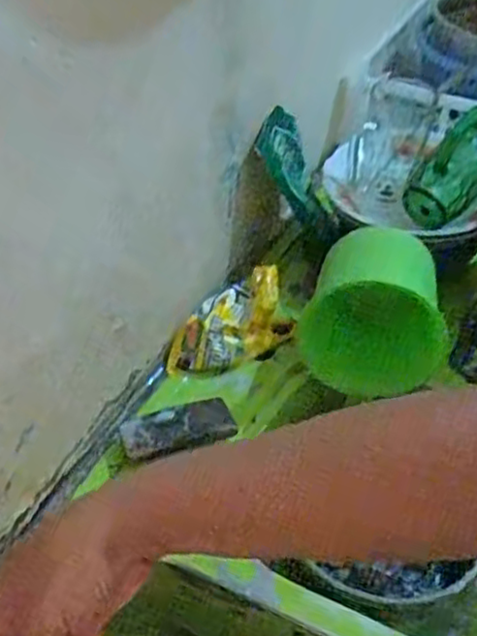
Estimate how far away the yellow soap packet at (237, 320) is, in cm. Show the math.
Opposite edges: (166, 372), (279, 286)
Real size ~ 14.9 cm
Apparent size = sqrt((279 - 166)**2 + (372 - 286)**2) = 142 px
Focal length ~ 710 px
Distance from the camera = focal length * real size / apparent size = 710 * 14.9 / 142 = 74.5 cm
